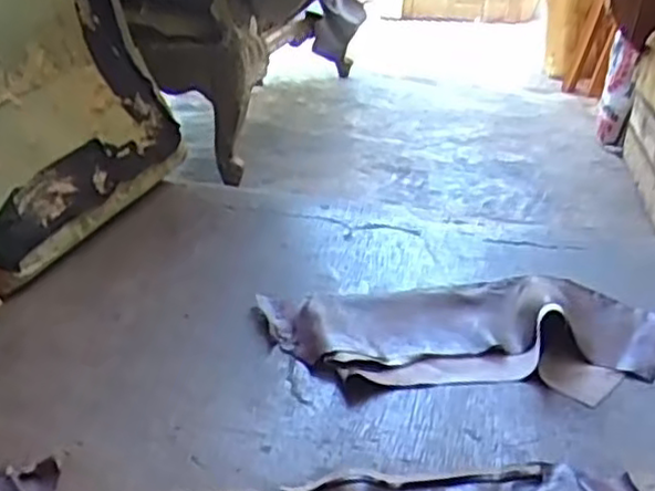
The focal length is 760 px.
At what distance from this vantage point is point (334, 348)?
95.9cm

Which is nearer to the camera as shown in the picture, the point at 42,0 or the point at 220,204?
the point at 42,0

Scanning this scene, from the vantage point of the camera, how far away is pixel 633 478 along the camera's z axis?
0.824 m

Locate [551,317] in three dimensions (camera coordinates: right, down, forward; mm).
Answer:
(277, 90, 957)

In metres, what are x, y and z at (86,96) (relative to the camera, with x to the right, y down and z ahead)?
(-0.412, -0.255, 1.288)

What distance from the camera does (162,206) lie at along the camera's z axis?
1383mm

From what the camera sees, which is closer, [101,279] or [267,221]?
[101,279]

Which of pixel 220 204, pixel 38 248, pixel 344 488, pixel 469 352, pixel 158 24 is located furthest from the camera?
pixel 158 24

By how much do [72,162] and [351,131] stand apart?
114.3 cm

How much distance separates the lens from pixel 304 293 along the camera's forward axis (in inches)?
43.62

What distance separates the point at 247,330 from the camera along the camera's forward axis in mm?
1040

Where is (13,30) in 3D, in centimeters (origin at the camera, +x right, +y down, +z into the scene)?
(-48.5, -33.3, 115.8)

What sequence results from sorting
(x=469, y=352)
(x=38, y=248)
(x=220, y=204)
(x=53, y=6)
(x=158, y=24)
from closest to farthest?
(x=469, y=352) < (x=38, y=248) < (x=53, y=6) < (x=220, y=204) < (x=158, y=24)

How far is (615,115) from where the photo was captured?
7.230 ft

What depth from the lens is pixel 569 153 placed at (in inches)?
83.98

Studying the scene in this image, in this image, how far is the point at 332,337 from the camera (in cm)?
98.6

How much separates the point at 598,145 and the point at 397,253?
3.866ft

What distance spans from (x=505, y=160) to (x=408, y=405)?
4.199 feet

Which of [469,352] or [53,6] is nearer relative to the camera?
[469,352]

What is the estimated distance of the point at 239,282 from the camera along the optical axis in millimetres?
1120

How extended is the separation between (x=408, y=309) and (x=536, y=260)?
0.263 m

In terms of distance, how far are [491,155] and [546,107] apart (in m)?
0.670

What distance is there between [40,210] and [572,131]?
5.661 feet
